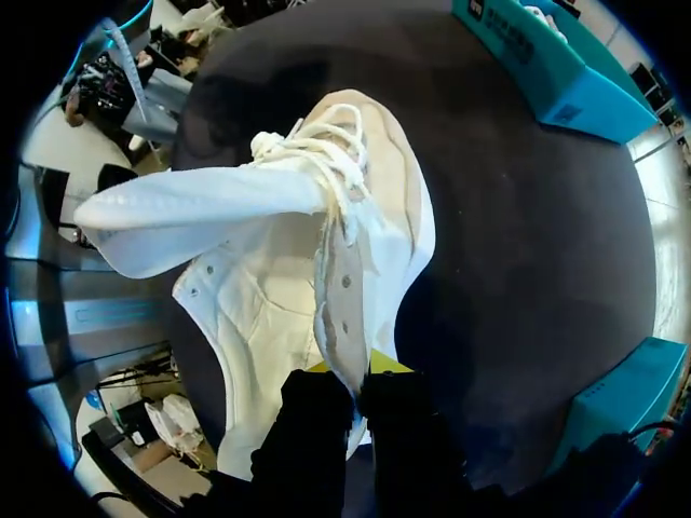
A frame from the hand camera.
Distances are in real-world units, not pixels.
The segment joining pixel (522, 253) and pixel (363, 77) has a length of 31 cm.
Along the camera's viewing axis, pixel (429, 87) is 23 cm out.
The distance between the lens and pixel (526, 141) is 21 cm.
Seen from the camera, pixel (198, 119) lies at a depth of 29 cm.
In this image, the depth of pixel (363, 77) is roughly 24 cm.
